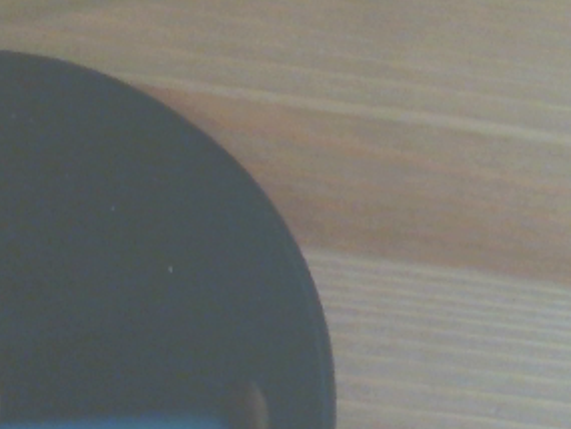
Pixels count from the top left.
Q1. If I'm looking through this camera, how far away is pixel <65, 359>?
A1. 264 mm, roughly.

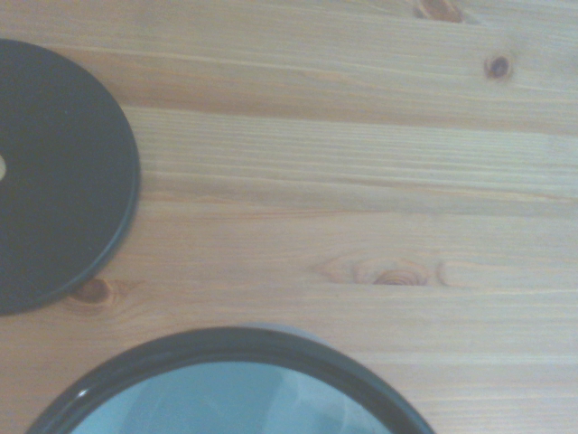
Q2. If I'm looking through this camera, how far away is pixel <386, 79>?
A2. 372 mm, roughly.

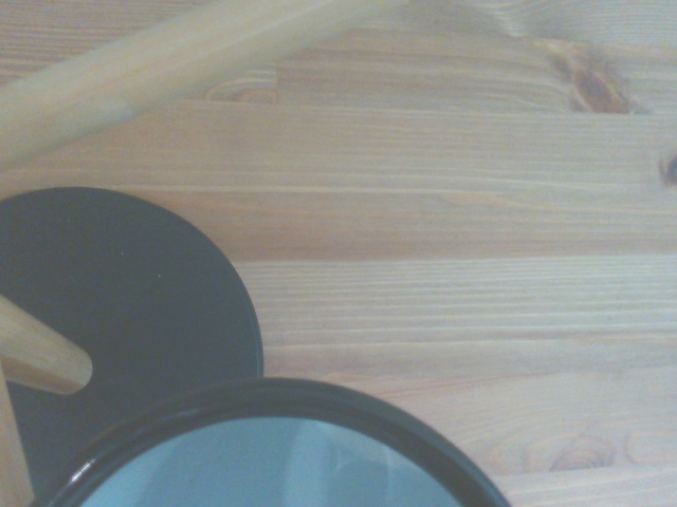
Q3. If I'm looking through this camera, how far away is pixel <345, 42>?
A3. 341 mm, roughly.

